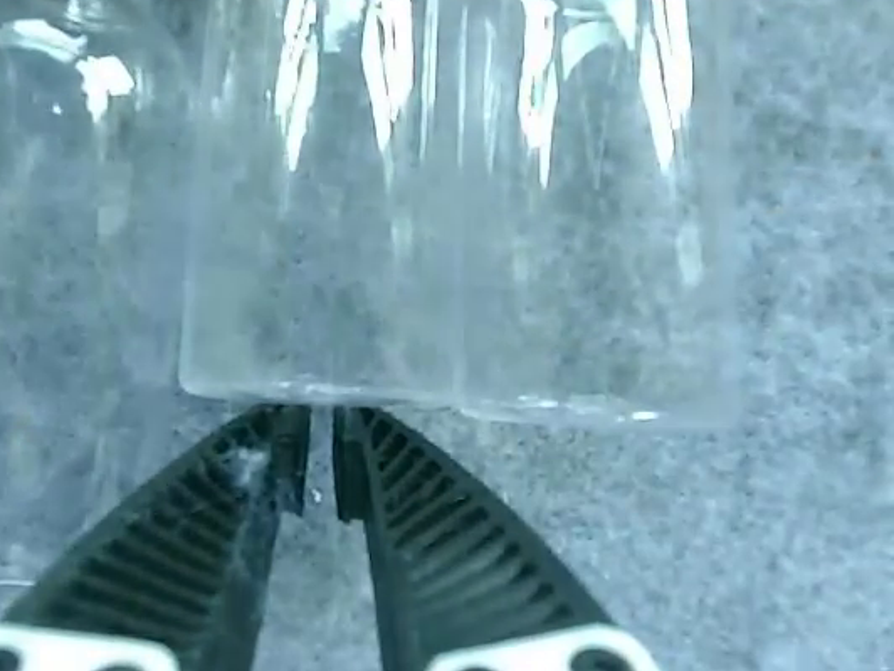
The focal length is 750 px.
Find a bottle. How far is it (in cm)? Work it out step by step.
Location: (321, 202)
Edge pixels: (196, 134), (453, 137)
Size in pixels = √((453 − 196)² + (137 − 134)²) = 257 px
Actual size ≈ 4.8 cm
Distance = focal length × actual size ÷ size in pixels = 750 × 4.8 ÷ 257 = 14.0 cm
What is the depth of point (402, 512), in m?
0.097
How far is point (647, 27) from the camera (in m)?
0.147
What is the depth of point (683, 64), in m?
0.146
